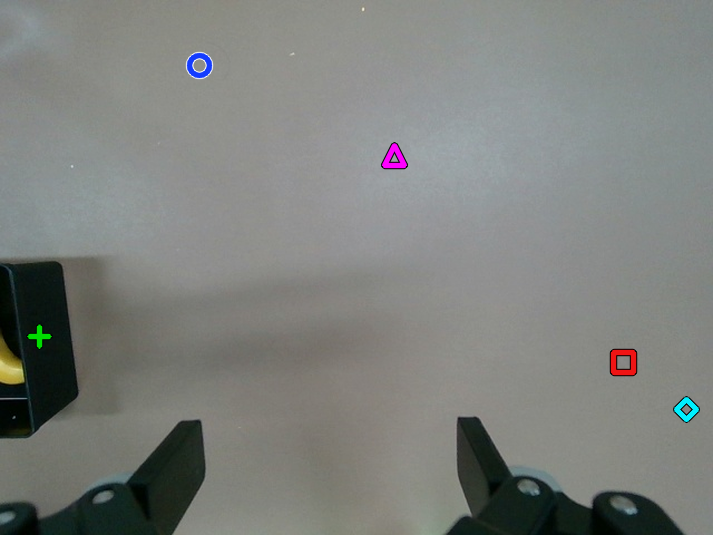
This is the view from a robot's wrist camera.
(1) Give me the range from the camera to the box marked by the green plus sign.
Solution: 593 mm
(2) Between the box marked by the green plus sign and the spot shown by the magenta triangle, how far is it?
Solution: 554 mm
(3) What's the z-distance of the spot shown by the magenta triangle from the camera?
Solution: 600 mm
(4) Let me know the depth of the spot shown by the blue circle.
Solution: 600 mm
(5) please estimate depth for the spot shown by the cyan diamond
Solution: 622 mm
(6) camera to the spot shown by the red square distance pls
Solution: 619 mm
